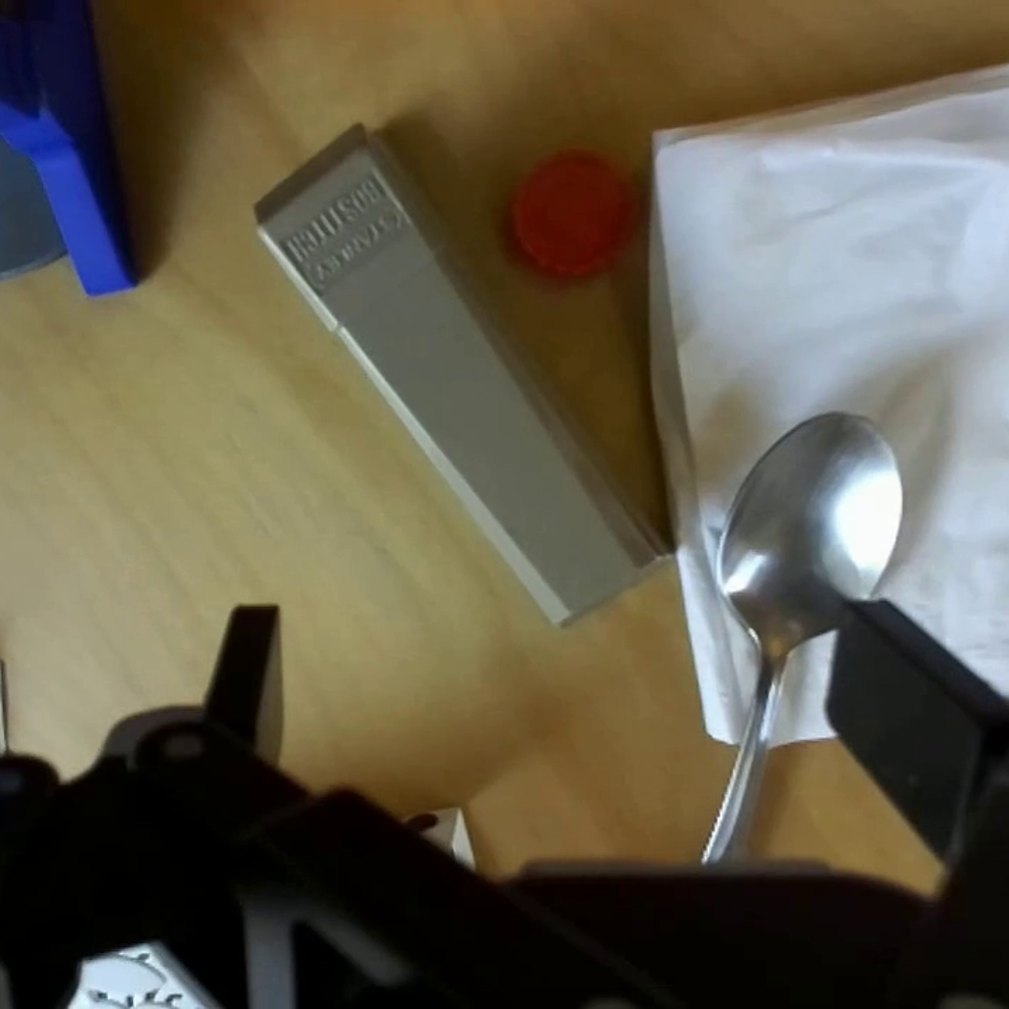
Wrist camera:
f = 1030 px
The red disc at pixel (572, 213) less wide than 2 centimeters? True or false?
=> false
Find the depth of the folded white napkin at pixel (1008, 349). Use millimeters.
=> 252 millimeters
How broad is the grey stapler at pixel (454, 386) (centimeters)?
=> 3.1 centimeters
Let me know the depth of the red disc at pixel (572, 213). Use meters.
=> 0.269 meters
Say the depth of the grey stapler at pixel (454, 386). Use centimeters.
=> 23.7 centimeters
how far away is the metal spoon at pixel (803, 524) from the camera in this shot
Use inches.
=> 9.9 inches
